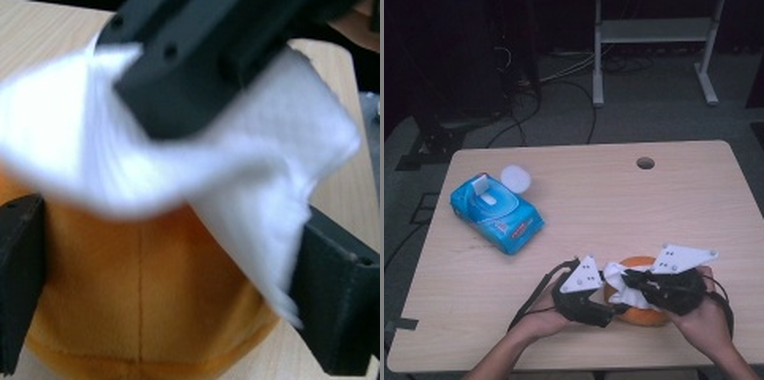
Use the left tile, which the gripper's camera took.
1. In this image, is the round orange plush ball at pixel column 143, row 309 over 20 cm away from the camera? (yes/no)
No.
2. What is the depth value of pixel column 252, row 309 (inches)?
Approx. 3.8 in.
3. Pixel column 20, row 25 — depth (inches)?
Approx. 14.8 in.
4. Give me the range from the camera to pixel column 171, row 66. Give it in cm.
Approx. 6.6 cm.
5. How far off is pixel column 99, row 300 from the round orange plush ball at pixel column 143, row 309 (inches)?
Approx. 0.4 in.
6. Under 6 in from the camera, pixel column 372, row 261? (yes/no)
Yes.
